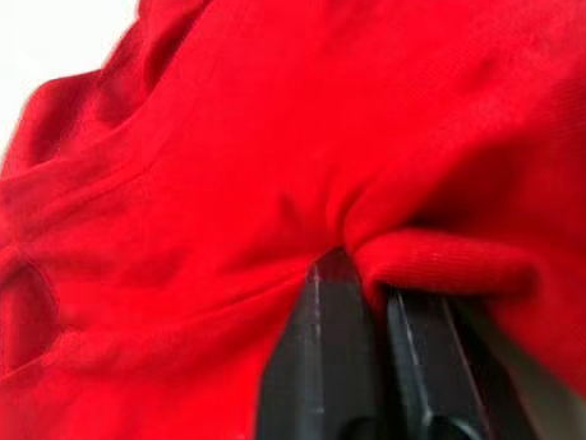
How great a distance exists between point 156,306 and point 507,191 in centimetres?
8.4

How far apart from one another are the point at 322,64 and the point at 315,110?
0.037 ft

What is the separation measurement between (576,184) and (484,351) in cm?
2.9

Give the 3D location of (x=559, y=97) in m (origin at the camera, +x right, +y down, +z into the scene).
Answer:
(0.038, -0.018, 0.071)

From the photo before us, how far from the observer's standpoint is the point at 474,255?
0.067m

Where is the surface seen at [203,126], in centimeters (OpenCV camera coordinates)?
(-2.4, -2.5, 13.4)

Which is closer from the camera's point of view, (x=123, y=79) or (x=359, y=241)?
(x=359, y=241)

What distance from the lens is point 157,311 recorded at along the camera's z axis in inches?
4.70

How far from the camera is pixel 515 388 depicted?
0.060 m

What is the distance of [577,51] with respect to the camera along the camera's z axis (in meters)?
0.072

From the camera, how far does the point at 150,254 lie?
131mm

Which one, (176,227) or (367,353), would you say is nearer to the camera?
(367,353)

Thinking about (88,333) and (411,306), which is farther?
(88,333)

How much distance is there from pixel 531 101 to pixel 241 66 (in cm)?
7.6

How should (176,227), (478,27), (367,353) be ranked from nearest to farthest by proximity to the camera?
(367,353) → (478,27) → (176,227)

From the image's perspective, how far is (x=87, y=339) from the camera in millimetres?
129

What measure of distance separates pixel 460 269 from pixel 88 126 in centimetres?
13.1

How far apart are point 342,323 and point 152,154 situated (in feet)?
0.316

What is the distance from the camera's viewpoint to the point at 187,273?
11.9cm

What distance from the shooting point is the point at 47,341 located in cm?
14.5

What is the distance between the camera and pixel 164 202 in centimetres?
13.7

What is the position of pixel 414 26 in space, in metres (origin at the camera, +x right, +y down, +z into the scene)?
(0.025, -0.039, 0.101)

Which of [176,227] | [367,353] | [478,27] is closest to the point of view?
[367,353]
